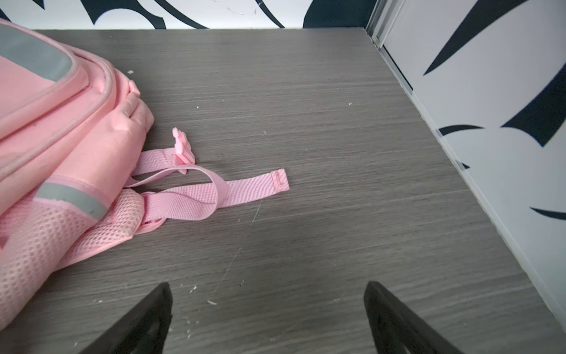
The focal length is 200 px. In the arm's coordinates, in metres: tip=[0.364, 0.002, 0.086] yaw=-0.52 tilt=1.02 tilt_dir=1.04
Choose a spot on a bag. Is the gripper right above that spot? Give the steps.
Bag: at (77, 119)
Spot straight below the gripper: (268, 298)
Offset right in the image ≈ -0.153 m
Offset up in the image ≈ 0.115 m
Image right, in the arm's axes = (cos(yaw), sin(yaw)) = (cos(-0.52), sin(-0.52)) = (0.868, -0.497)
Image up, in the arm's axes = (-sin(yaw), cos(yaw)) = (0.497, 0.868)
Move = offset right * image right + offset up * image up = -0.153 * (0.868, -0.497) + 0.115 * (0.497, 0.868) = (-0.076, 0.176) m
New position = tip + move = (0.364, 0.002) + (-0.076, 0.176) = (0.288, 0.178) m
Distance to move = sqrt((-0.076)^2 + 0.176^2) = 0.192 m
Lined up (within 0.02 m)? 0.192 >= 0.02, so no
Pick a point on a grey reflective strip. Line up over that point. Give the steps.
Grey reflective strip: at (42, 59)
Spot straight below the gripper: (268, 298)
Offset right in the image ≈ -0.195 m
Offset up in the image ≈ 0.167 m
Image right, in the arm's axes = (cos(yaw), sin(yaw)) = (cos(-0.52), sin(-0.52)) = (0.868, -0.497)
Image up, in the arm's axes = (-sin(yaw), cos(yaw)) = (0.497, 0.868)
Move = offset right * image right + offset up * image up = -0.195 * (0.868, -0.497) + 0.167 * (0.497, 0.868) = (-0.086, 0.242) m
New position = tip + move = (0.364, 0.002) + (-0.086, 0.242) = (0.278, 0.244) m
Distance to move = sqrt((-0.086)^2 + 0.242^2) = 0.257 m
Lined up already (within 0.02 m)? 0.257 >= 0.02, so no
